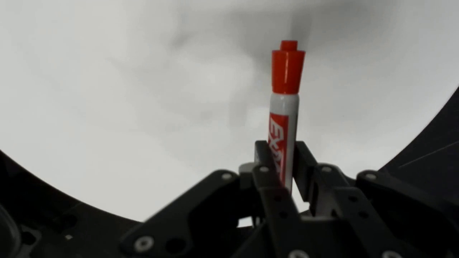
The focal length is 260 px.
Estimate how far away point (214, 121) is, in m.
0.295
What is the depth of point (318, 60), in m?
0.257
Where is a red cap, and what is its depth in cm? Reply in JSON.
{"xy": [287, 56], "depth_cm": 14.3}
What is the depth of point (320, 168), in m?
0.127
